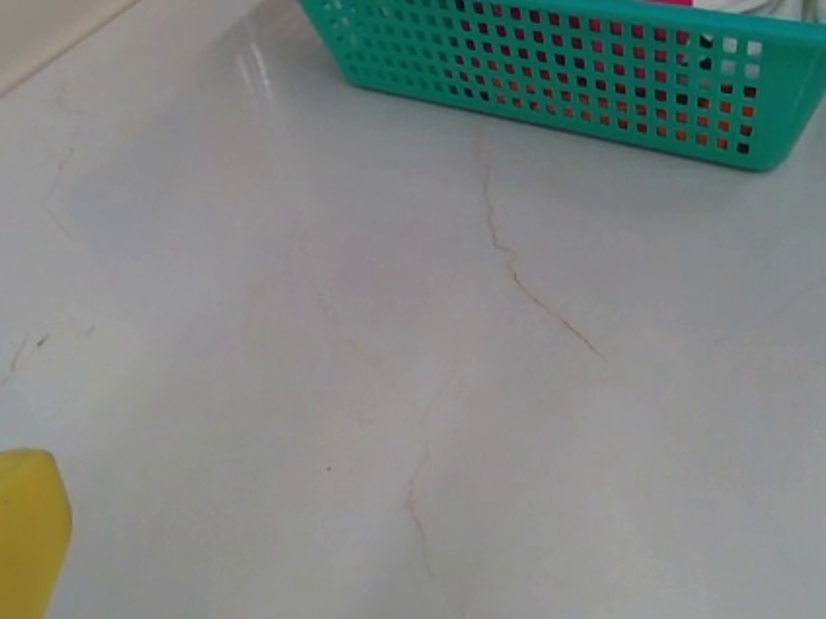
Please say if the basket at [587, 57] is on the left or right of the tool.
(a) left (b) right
(b)
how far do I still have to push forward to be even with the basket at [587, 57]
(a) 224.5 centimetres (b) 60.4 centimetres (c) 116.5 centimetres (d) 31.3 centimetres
(d)
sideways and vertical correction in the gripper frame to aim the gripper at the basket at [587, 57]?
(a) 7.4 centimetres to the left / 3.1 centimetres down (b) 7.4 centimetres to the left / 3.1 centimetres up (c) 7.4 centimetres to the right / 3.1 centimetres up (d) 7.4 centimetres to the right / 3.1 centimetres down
(d)
